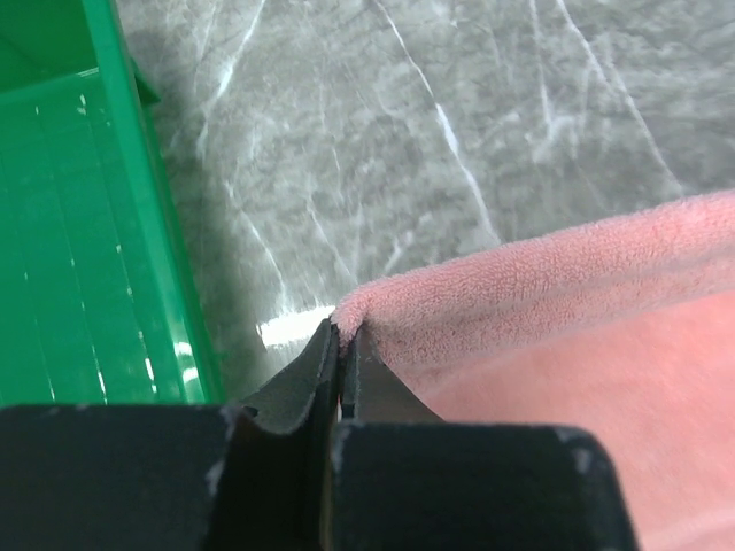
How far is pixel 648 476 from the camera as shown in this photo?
0.780ft

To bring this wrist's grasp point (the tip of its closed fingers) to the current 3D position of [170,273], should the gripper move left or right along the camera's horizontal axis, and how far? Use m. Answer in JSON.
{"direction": "left", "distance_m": 0.077}

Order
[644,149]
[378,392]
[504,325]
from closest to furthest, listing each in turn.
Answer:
[378,392] < [504,325] < [644,149]

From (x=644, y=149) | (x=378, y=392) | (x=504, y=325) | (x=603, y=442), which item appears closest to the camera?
(x=378, y=392)

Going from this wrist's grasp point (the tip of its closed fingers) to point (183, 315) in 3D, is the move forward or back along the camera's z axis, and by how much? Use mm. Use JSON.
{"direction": "forward", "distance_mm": 40}

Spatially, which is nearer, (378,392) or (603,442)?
(378,392)

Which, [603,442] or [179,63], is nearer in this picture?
[603,442]

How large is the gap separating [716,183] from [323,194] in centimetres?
22.8

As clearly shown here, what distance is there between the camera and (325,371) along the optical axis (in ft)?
0.327

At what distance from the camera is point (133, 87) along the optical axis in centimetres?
20.3

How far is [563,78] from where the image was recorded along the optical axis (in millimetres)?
265

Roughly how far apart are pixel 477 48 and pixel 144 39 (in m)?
0.200

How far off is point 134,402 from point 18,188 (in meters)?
0.141

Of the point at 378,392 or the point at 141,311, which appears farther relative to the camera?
the point at 141,311

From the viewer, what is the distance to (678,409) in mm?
242

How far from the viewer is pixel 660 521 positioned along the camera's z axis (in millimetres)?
234

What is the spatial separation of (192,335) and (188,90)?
0.159 m

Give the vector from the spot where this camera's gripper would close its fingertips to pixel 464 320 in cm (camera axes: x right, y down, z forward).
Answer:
(4.0, -0.3, 0.8)

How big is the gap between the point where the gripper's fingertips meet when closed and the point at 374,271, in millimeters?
107

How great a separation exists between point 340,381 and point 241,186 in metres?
0.187

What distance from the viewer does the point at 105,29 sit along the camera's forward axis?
201 mm

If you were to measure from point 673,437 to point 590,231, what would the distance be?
16.2 centimetres

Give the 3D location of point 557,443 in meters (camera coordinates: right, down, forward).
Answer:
(0.014, 0.012, 0.032)

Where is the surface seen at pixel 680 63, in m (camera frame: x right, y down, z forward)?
(0.188, -0.129, 0.266)

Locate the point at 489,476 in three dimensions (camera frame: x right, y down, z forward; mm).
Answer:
(9, 14, 31)

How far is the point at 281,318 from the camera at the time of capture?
9.88 inches

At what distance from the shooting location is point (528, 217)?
0.842 ft
